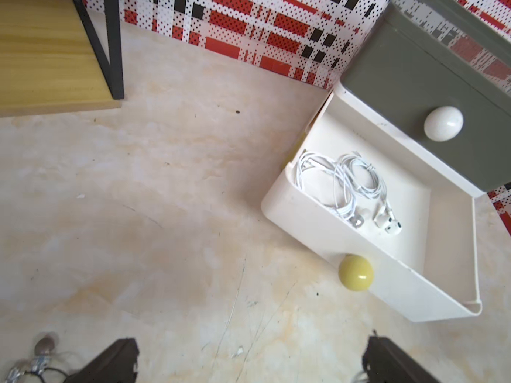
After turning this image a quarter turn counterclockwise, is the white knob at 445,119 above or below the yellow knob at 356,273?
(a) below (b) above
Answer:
b
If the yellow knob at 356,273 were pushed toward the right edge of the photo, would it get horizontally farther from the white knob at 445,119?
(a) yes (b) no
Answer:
b
